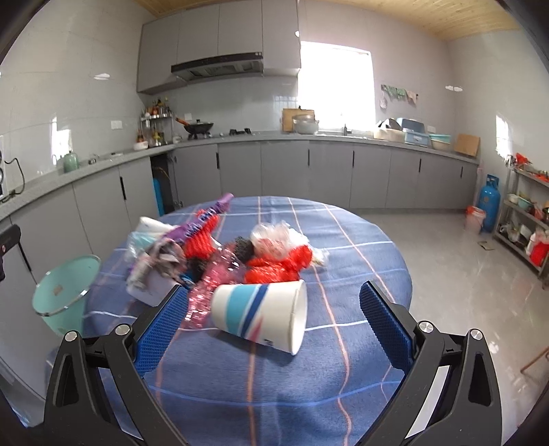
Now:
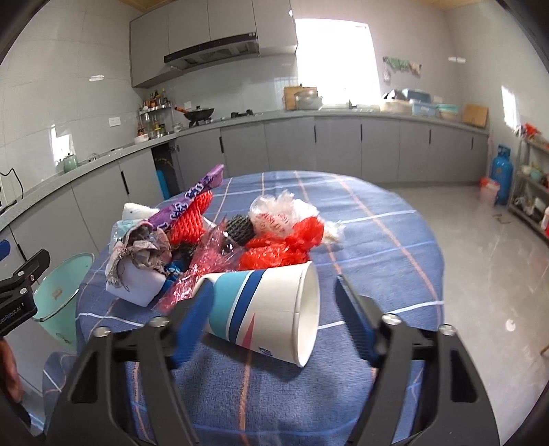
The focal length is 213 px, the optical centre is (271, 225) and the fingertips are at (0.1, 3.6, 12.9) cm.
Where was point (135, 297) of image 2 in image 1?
[153, 300]
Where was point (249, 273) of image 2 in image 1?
[257, 286]
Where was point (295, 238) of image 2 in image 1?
[289, 261]
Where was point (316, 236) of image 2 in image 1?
[305, 260]
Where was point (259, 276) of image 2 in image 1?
[265, 289]
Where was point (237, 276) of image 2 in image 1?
[248, 288]
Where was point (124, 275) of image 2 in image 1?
[149, 282]
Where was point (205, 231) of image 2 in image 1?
[214, 249]
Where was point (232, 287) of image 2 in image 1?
[245, 296]
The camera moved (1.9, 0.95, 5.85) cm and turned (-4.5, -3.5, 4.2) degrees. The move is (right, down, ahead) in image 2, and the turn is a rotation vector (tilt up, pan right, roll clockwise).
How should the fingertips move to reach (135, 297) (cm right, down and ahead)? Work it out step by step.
In image 1: (153, 300)
Lens distortion: too large to triangulate
Depth ≈ 18.4 cm
Right of the camera ≈ -14.7 cm
Down from the camera ≈ 7.8 cm
From the fingertips = (right, down, depth) − fingertips = (-14.7, 7.8, 18.4) − (0.1, 3.6, 12.9) = (-14.8, 4.2, 5.5) cm
Between the fingers? no
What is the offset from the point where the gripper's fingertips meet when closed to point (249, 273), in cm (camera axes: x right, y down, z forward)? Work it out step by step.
In image 1: (257, 286)
Lens distortion: small
Corrected for the turn = (257, 286) rotated by (4.5, 3.5, -4.2) degrees = (274, 269)
Disparity in x = 274 − 249 = 25 px
Pixels from centre = 274 − 271 = 3 px
Depth = (focal length × move right − pixels from centre × move ahead) ÷ disparity = (213 × 1.9 − 3 × 5.85) ÷ 25 = (404.7 − 17.55) ÷ 25 = 387.15 ÷ 25 = 15.5 cm
Right of the camera = (x − centre x) × depth ÷ focal length = (249 − 271) × 15.5 ÷ 213 = -1.6 cm
Down from the camera = (y − centre y) × depth ÷ focal length = (273 − 225) × 15.5 ÷ 213 = 3.5 cm
From the fingertips = (right, down, depth) − fingertips = (-1.6, 3.5, 15.5) − (0.1, 3.6, 12.9) = (-1.7, -0.1, 2.6) cm
Between the fingers? no
